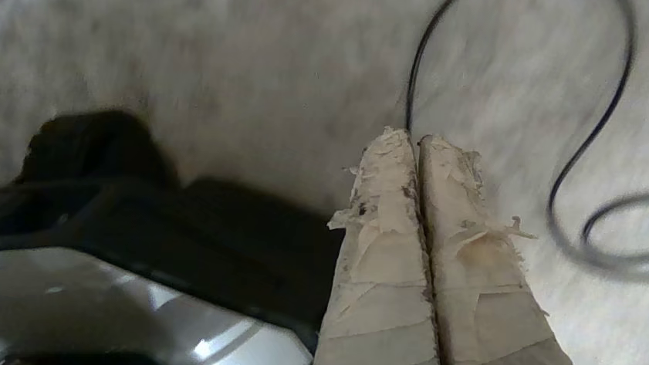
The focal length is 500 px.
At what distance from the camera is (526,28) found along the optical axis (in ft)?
1.416

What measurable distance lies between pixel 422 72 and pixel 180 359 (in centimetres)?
32.0

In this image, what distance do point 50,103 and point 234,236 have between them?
1.036 ft

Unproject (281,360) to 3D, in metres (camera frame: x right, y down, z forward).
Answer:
(-0.030, 0.125, 0.352)

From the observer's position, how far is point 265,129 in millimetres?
532

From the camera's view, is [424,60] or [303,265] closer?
[303,265]

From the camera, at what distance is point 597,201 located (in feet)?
1.681

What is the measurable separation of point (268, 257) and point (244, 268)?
2.8cm

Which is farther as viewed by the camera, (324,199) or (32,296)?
(324,199)

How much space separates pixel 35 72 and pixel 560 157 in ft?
1.812

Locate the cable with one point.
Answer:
[613,106]

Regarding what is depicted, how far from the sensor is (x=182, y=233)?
353 mm

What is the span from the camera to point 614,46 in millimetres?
426

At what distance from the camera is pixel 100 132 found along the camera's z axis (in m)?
0.480

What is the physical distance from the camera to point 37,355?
360 mm

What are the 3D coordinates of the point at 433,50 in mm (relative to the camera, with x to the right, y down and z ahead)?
(102, -124, 456)

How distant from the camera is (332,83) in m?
0.491

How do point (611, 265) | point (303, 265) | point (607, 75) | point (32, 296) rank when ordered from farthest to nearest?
point (611, 265) > point (607, 75) > point (303, 265) > point (32, 296)
